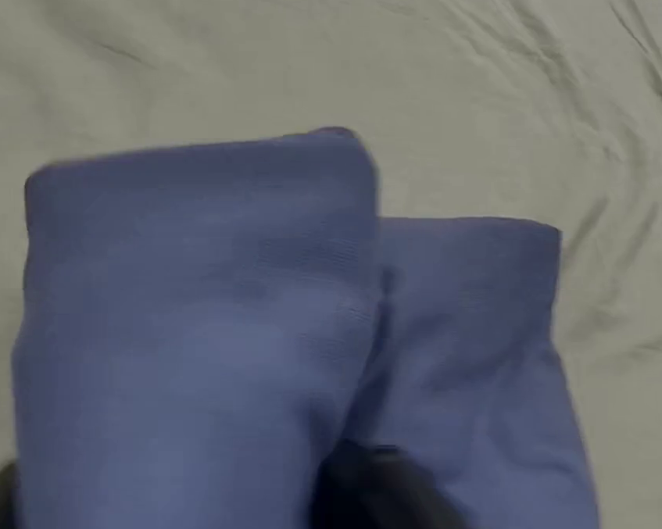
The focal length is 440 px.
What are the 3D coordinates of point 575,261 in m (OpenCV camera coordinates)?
(0.142, 0.000, 0.236)

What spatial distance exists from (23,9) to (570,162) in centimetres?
35.2

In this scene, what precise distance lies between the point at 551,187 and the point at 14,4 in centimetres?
33.9

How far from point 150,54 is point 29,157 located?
8.5 centimetres

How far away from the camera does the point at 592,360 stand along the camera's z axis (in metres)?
0.216

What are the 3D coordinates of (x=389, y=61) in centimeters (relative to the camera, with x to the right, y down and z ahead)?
(4.0, -11.8, 24.7)

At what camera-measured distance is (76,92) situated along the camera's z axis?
0.173 m

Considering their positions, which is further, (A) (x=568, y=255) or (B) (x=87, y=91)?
(A) (x=568, y=255)

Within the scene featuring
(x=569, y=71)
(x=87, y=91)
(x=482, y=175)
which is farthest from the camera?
(x=569, y=71)

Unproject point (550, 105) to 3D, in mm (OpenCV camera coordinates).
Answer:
(164, -108, 289)

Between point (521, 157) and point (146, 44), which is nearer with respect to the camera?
point (146, 44)

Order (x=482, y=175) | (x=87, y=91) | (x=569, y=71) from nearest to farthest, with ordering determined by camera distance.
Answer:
(x=87, y=91), (x=482, y=175), (x=569, y=71)

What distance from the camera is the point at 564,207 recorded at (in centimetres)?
25.0

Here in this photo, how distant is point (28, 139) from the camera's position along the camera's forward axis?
0.512 feet

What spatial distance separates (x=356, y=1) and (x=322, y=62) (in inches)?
3.00

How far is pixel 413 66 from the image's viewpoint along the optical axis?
0.253 metres

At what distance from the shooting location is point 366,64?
0.787 feet

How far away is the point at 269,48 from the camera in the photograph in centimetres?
22.1

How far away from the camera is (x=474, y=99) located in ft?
0.851

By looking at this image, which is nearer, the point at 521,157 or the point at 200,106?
the point at 200,106

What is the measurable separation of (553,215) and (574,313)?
57 millimetres

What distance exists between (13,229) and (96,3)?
150 mm

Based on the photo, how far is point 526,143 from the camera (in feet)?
0.852
